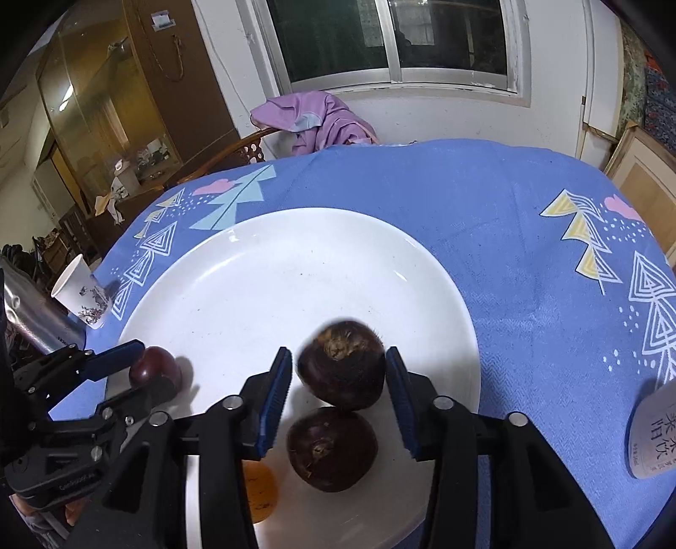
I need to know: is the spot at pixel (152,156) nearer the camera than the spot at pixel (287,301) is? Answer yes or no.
no
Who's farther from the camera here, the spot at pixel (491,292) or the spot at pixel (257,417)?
spot at pixel (491,292)
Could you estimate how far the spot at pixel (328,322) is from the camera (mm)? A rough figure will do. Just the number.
170
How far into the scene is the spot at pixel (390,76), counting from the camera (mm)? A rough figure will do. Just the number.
850
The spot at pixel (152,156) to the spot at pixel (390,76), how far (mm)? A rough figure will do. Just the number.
1344
